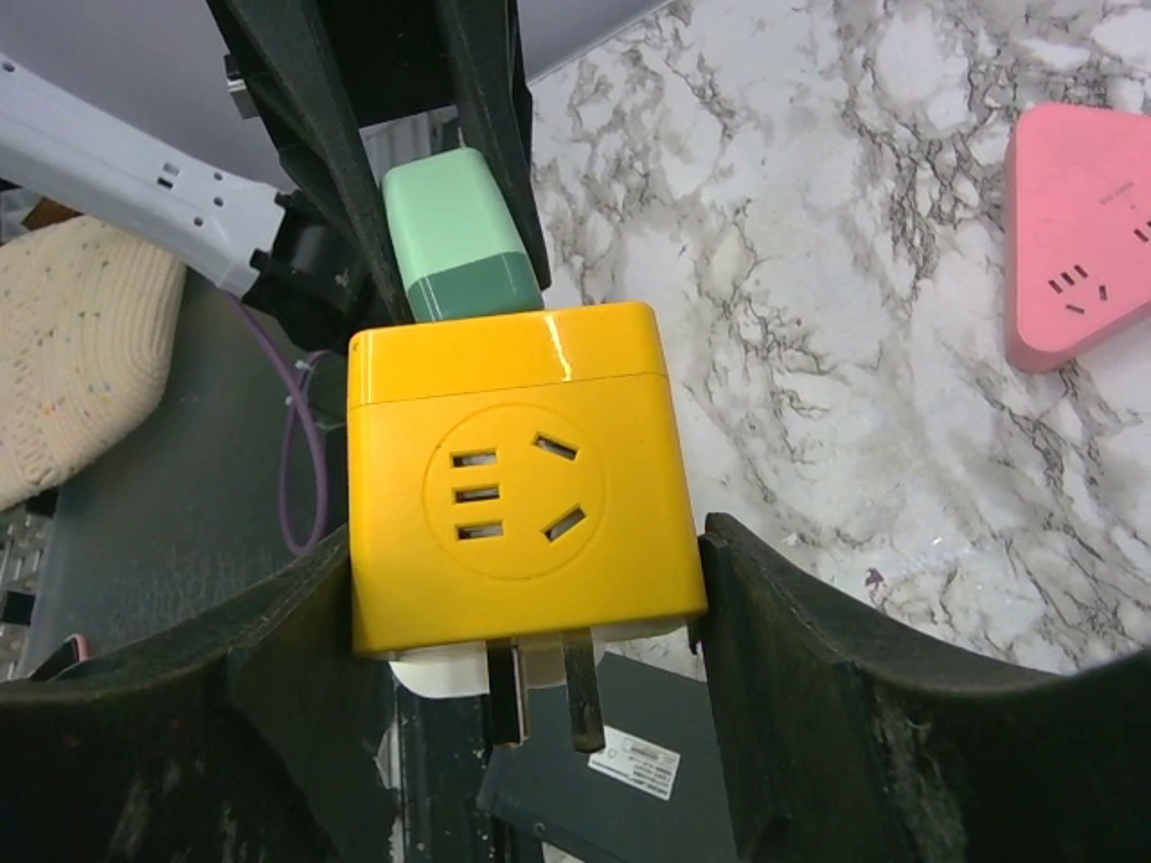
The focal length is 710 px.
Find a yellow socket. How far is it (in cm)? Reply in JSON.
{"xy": [511, 482], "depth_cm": 11.9}
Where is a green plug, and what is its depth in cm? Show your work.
Position in the image: (457, 225)
Opposite edges: (396, 258), (514, 219)
Apparent span = √((514 - 396)² + (258 - 219)²) = 124 px
Real span ≈ 2.6 cm
Distance from the camera = focal length · real span / apparent span = 710 · 2.6 / 124 = 14.9 cm
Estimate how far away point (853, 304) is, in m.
0.418
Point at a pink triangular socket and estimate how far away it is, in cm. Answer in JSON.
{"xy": [1078, 229], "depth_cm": 33.8}
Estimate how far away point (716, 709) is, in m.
0.129
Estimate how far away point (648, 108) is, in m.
0.564
